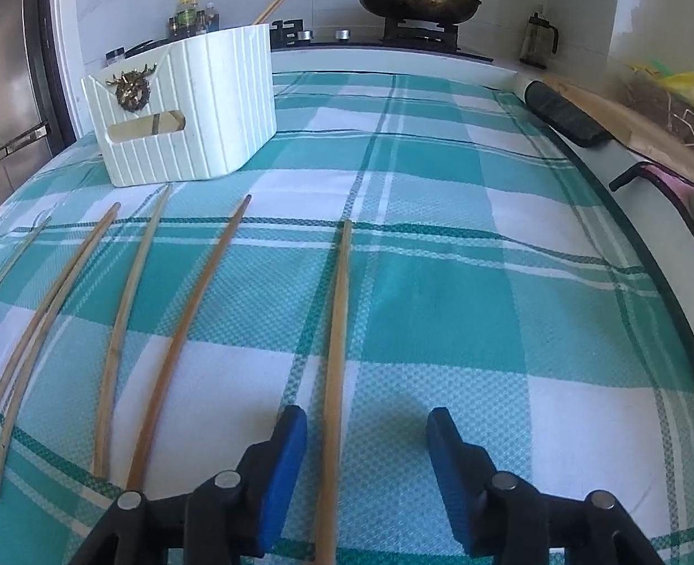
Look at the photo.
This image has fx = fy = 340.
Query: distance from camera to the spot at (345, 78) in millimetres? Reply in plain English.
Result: The camera is 541 mm from the spot at (345, 78).
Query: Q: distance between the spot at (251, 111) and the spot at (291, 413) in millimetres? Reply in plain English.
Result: Around 261 mm, point to point.
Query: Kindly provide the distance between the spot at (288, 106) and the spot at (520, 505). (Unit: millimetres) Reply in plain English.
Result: Approximately 474 mm.
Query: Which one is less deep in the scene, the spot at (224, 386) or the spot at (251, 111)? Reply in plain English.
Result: The spot at (224, 386), it seems.
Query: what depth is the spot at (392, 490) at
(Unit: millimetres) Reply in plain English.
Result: 101 mm from the camera.
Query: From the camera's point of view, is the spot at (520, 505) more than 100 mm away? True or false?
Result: False
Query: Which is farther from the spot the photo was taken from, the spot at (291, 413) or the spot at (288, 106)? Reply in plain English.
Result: I'd go with the spot at (288, 106).
